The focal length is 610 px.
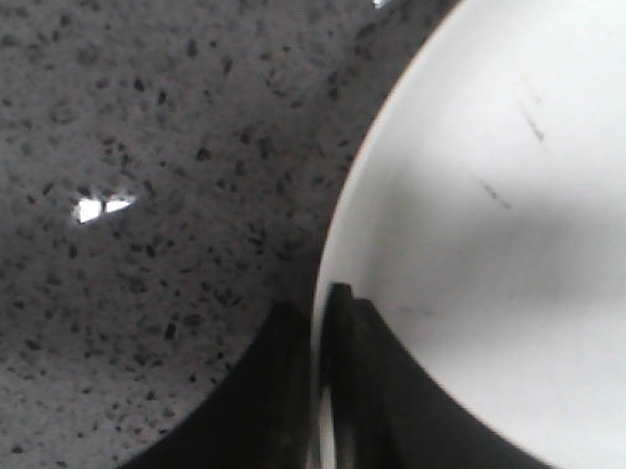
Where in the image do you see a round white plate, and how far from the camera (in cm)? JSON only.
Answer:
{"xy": [566, 182], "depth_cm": 12.7}

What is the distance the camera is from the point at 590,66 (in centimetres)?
12.1

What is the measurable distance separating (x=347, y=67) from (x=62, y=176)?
58 mm

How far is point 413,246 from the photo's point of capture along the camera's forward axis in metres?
0.128

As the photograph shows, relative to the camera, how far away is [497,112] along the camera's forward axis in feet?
0.400

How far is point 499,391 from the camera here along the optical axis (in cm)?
13.9

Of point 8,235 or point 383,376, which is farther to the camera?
point 8,235

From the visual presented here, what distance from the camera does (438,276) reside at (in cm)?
13.0

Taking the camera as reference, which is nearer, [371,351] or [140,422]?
[371,351]

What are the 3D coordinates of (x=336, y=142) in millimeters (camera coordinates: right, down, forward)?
(5, -18, 119)

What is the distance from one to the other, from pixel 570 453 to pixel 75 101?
0.432ft

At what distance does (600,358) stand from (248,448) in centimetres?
9.9

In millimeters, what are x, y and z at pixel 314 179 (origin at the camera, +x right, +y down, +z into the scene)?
(0, -11, 121)

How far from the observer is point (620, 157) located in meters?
0.127

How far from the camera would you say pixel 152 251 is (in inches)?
4.83

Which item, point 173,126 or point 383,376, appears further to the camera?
point 173,126

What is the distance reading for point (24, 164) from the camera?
0.116 metres
